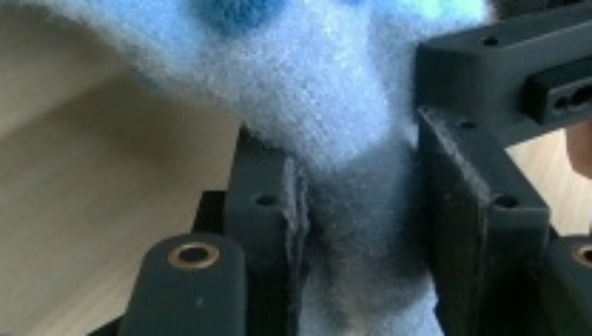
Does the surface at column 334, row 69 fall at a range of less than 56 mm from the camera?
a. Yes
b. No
b. No

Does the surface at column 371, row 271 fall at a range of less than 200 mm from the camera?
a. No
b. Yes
b. Yes

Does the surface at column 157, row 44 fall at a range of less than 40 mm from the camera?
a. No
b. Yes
a. No

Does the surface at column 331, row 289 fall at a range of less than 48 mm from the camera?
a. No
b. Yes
a. No

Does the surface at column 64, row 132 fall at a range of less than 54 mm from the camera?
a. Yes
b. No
b. No

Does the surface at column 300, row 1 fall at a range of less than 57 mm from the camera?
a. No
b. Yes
a. No

